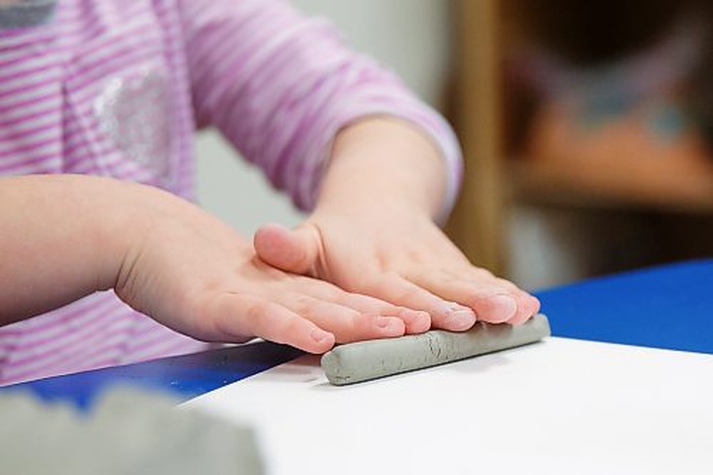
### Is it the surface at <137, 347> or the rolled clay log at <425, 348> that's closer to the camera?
Between the surface at <137, 347> and the rolled clay log at <425, 348>, the one more in the foreground is the rolled clay log at <425, 348>.

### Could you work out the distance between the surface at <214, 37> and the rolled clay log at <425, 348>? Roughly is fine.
A straight line from the surface at <214, 37> to the rolled clay log at <425, 348> would be 14 inches long.

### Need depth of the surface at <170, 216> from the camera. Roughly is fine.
From where the picture was taken, the surface at <170, 216> is about 29 inches away.

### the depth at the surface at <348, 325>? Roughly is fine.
The range from the camera to the surface at <348, 325> is 27 inches.

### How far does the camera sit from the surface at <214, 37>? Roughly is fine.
Measured from the camera, the surface at <214, 37> is 39 inches away.

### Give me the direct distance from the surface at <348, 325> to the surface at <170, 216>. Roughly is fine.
Measured point to point, the surface at <348, 325> and the surface at <170, 216> are 4 inches apart.

